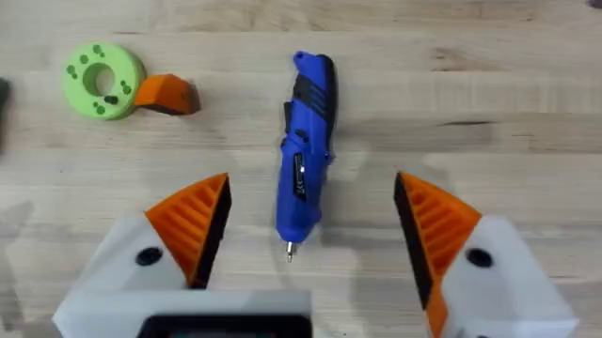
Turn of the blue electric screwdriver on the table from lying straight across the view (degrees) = 84
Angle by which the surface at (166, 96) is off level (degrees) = 86
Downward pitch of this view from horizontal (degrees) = 85
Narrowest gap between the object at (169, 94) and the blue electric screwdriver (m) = 0.104
